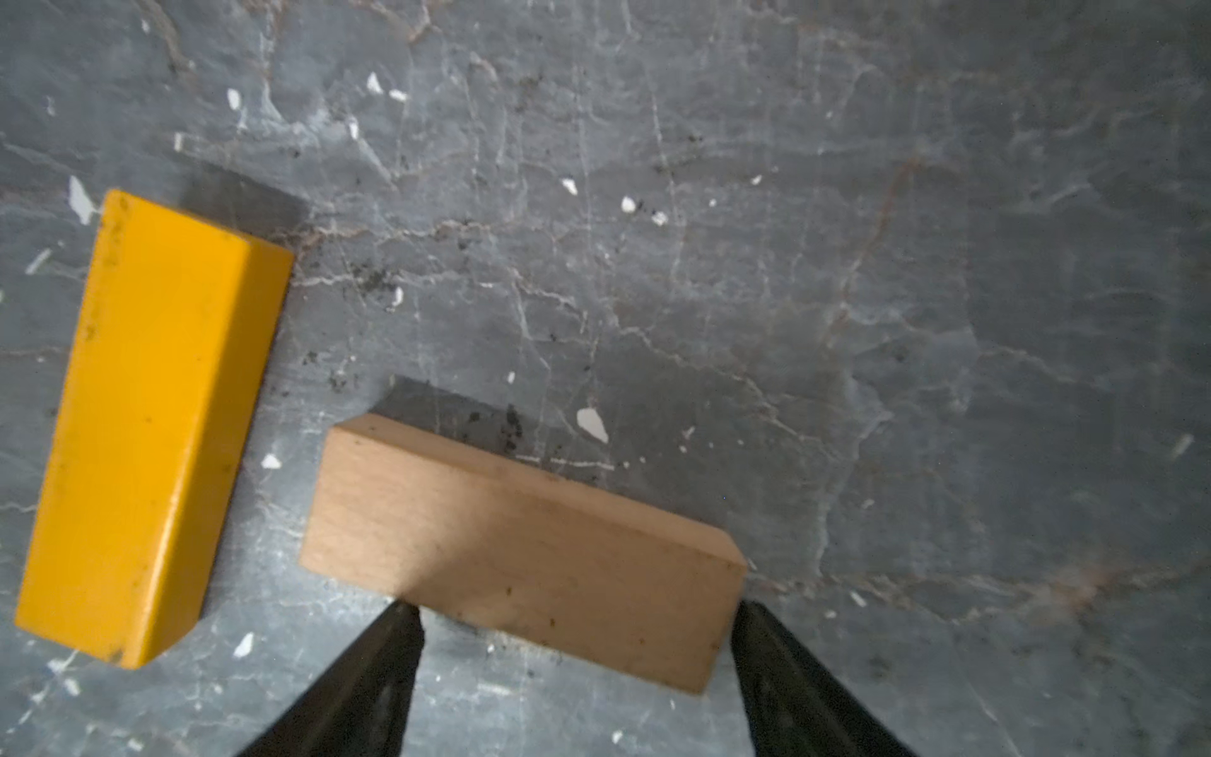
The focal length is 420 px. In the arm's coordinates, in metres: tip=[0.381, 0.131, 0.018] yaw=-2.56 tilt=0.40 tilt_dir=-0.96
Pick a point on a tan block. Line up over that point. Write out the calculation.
Tan block: pixel (519, 558)
Spot straight below the gripper: (586, 620)
Gap right in the image ≈ -0.014 m
Gap up in the image ≈ 0.017 m
Image right, in the arm's axes = (cos(yaw), sin(yaw)) = (cos(-2.56), sin(-2.56)) = (-0.836, -0.549)
Image up, in the arm's axes = (-sin(yaw), cos(yaw)) = (0.549, -0.836)
Move = gap right × image right + gap up × image up = -0.014 × (-0.836, -0.549) + 0.017 × (0.549, -0.836) = (0.021, -0.007) m
Goal = tip + move = (0.381, 0.131) + (0.021, -0.007) = (0.402, 0.124) m
Length of the move = √(0.021² + (-0.007)²) = 0.022 m
Lined up already (within 0.02 m)? 0.022 ≥ 0.02, so no
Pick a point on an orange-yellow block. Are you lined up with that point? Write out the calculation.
Orange-yellow block: pixel (151, 427)
Spot straight below the gripper: (586, 620)
Gap right in the image ≈ -0.089 m
Gap up in the image ≈ 0.041 m
Image right, in the arm's axes = (cos(yaw), sin(yaw)) = (cos(-2.56), sin(-2.56)) = (-0.836, -0.549)
Image up, in the arm's axes = (-sin(yaw), cos(yaw)) = (0.549, -0.836)
Move = gap right × image right + gap up × image up = -0.089 × (-0.836, -0.549) + 0.041 × (0.549, -0.836) = (0.097, 0.015) m
Goal = tip + move = (0.381, 0.131) + (0.097, 0.015) = (0.478, 0.146) m
Length of the move = √(0.097² + 0.015²) = 0.098 m
Lined up (within 0.02 m)? 0.098 ≥ 0.02, so no
